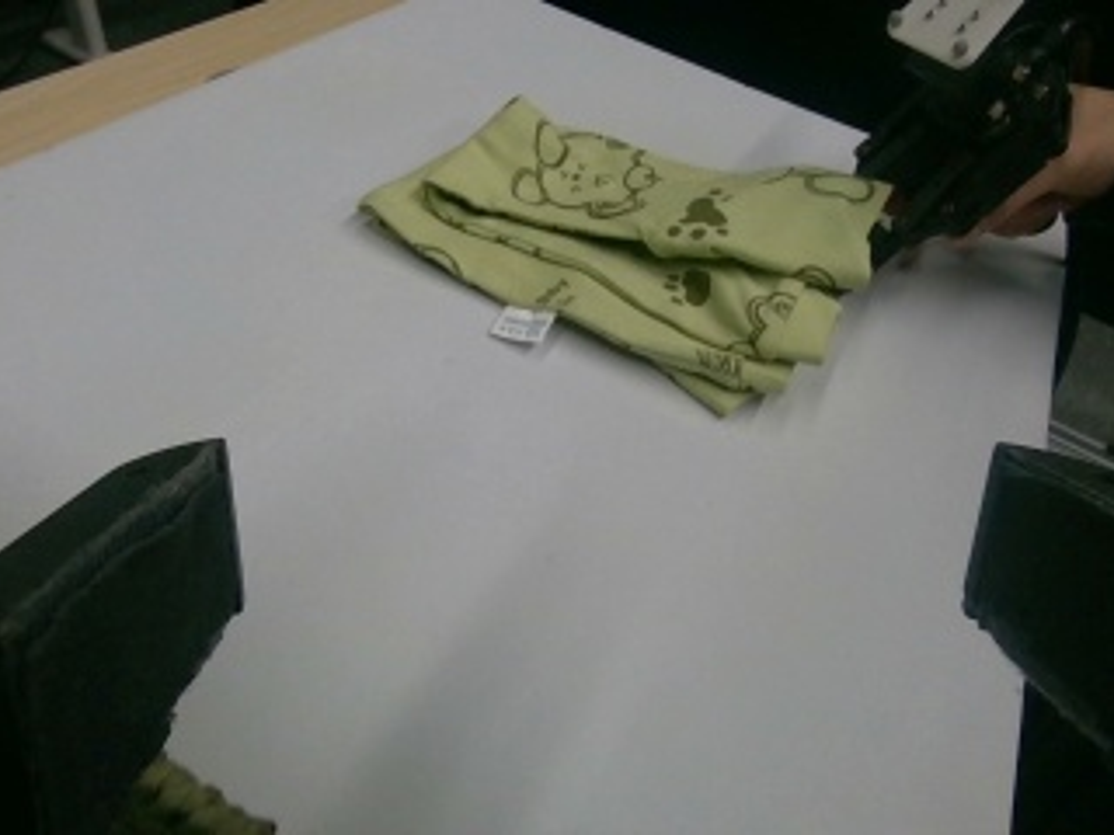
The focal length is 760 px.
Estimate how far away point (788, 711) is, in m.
0.253
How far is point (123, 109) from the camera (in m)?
0.455
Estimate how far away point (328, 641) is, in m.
0.243
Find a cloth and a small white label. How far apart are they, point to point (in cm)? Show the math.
Cloth: at (697, 262), depth ≈ 37.7 cm
Small white label: at (523, 325), depth ≈ 34.6 cm
Offset across the image ≈ 9.3 cm
Depth offset = 37.7 - 34.6 = 3.1 cm
Distance = √(offset across the image² + depth offset²) = √(9.3² + 3.1²) = 9.8 cm
